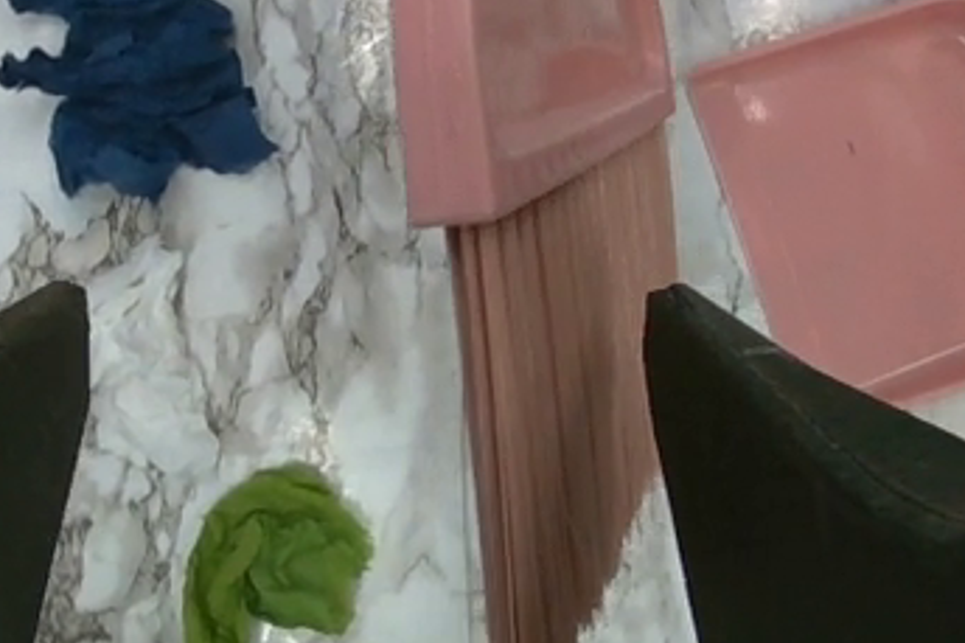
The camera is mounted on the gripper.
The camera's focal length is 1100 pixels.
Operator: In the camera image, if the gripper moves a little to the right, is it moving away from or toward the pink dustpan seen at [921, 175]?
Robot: toward
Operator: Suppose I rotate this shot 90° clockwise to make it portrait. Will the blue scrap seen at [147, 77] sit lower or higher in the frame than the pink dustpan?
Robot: higher
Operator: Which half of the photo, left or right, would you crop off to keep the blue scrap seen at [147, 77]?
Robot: right
